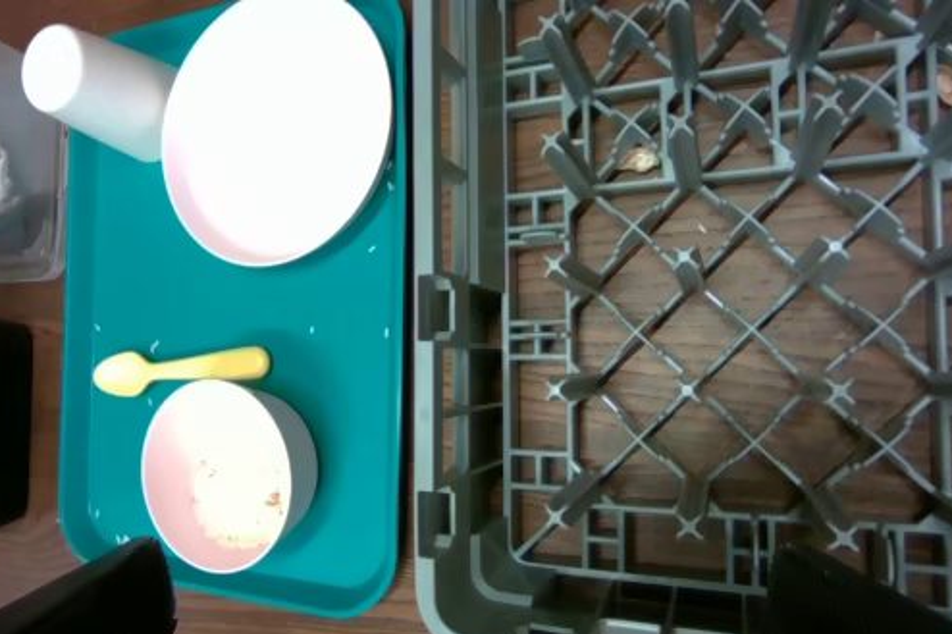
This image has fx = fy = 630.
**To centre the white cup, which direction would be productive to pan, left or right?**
left

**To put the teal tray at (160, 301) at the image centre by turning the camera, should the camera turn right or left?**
left

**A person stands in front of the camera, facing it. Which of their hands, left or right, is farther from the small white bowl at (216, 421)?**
left

